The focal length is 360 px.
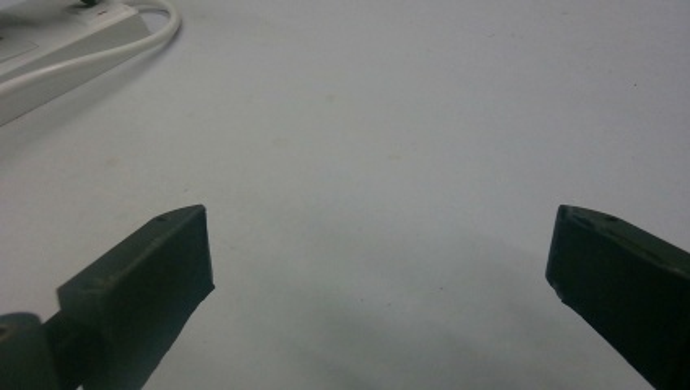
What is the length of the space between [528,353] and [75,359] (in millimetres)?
116

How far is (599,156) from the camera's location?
0.161m

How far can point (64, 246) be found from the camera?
147 millimetres

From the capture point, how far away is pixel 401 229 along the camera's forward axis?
0.142 metres

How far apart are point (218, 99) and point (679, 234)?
226 mm

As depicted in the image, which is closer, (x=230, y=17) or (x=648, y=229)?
(x=648, y=229)

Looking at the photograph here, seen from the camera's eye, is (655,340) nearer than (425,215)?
Yes

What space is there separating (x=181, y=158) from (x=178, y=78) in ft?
0.259

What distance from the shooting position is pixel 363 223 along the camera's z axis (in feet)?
0.478

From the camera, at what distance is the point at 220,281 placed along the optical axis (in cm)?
13.3

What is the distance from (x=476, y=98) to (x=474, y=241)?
0.094 metres

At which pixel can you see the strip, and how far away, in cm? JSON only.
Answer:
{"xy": [57, 39], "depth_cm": 21.6}

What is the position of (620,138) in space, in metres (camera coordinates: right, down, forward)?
(0.132, -0.027, 0.167)

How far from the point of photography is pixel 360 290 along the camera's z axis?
127mm

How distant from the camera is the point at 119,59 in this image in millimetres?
226

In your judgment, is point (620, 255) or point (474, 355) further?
point (474, 355)

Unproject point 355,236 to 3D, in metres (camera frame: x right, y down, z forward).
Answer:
(0.004, 0.017, 0.142)

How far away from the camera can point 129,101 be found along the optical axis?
21.3cm
